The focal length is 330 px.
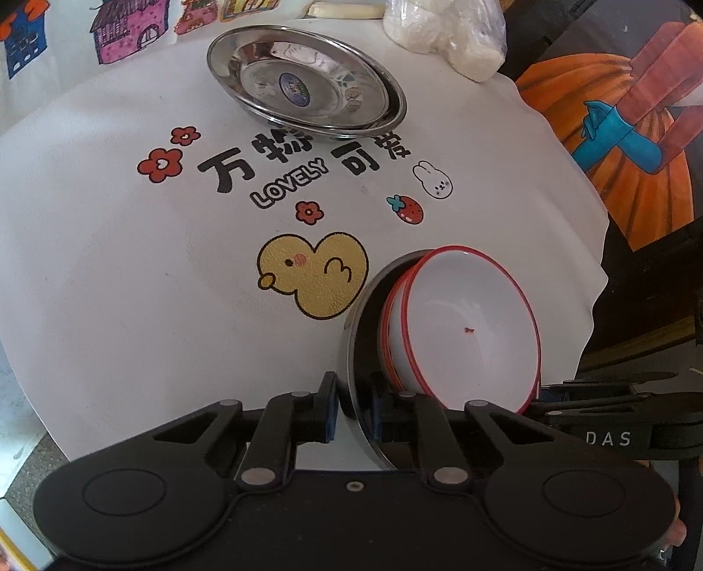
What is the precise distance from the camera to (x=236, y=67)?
0.203 meters

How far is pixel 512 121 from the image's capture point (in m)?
0.416

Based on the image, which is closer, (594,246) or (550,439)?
(550,439)

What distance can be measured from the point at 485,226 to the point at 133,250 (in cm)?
28.2

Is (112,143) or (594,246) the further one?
(594,246)

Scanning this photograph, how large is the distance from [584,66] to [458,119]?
588 mm

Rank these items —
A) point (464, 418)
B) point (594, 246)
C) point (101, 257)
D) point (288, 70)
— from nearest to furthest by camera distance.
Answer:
point (464, 418), point (101, 257), point (288, 70), point (594, 246)

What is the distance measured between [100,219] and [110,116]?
0.318ft

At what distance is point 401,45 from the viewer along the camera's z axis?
1.191 feet

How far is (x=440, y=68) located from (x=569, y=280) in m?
0.349

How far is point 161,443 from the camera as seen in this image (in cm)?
6.3

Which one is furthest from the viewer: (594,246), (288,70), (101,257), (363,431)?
(594,246)

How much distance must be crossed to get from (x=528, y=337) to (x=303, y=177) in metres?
0.179

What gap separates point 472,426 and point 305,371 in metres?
0.112

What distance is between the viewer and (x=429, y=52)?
394mm

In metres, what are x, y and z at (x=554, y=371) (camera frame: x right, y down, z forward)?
(0.189, 0.065, 0.264)

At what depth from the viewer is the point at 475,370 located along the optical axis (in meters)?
0.161

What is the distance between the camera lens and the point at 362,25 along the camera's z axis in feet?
1.112

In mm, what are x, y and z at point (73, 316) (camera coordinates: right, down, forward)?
(-154, 7, 131)

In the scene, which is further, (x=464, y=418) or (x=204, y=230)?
(x=204, y=230)

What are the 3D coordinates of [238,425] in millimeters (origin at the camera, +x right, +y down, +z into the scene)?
(-33, 35, 86)

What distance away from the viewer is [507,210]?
31.1 cm

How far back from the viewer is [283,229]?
19.9cm
